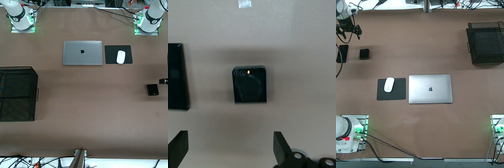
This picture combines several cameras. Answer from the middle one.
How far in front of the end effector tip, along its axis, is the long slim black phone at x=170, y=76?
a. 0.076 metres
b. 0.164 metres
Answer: b
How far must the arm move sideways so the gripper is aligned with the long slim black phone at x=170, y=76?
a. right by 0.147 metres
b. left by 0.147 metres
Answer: b
